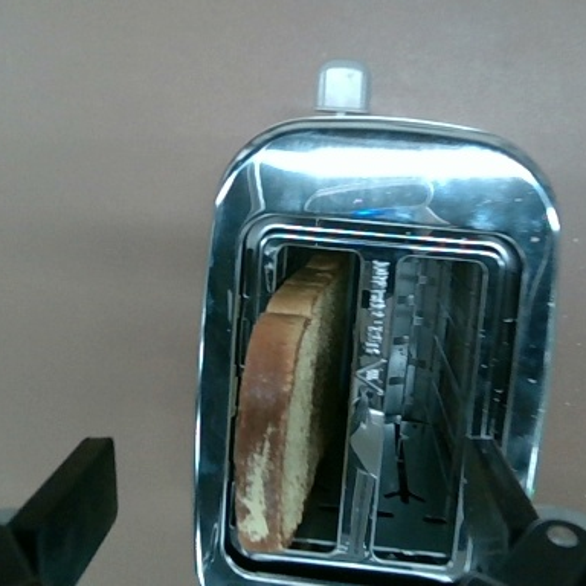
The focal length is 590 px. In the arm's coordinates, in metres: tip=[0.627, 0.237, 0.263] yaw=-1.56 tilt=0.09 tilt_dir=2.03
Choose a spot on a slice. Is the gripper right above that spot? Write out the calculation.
Slice: at (287, 394)
Spot straight below the gripper: (321, 342)
Gap right in the image ≈ -0.008 m
Gap up in the image ≈ -0.004 m
Image right, in the arm's axes = (cos(yaw), sin(yaw)) = (cos(-1.56), sin(-1.56)) = (0.011, -1.000)
Image up, in the arm's axes = (-sin(yaw), cos(yaw)) = (1.000, 0.011)
Move = gap right × image right + gap up × image up = -0.008 × (0.011, -1.000) + (-0.004) × (1.000, 0.011) = (-0.004, 0.008) m
Target = tip + move = (0.627, 0.237) + (-0.004, 0.008) = (0.623, 0.245) m
Length of the move = √((-0.004)² + 0.008²) = 0.009 m
Lined up (within 0.02 m)? 0.009 < 0.02, so yes
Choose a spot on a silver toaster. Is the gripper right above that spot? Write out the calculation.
Silver toaster: at (440, 212)
Spot straight below the gripper: (321, 342)
Gap right in the image ≈ 0.051 m
Gap up in the image ≈ 0.055 m
Image right, in the arm's axes = (cos(yaw), sin(yaw)) = (cos(-1.56), sin(-1.56)) = (0.011, -1.000)
Image up, in the arm's axes = (-sin(yaw), cos(yaw)) = (1.000, 0.011)
Move = gap right × image right + gap up × image up = 0.051 × (0.011, -1.000) + 0.055 × (1.000, 0.011) = (0.056, -0.050) m
Target = tip + move = (0.627, 0.237) + (0.056, -0.050) = (0.683, 0.187) m
Length of the move = √(0.056² + (-0.050)²) = 0.075 m
Lined up (within 0.02 m)? 0.075 ≥ 0.02, so no
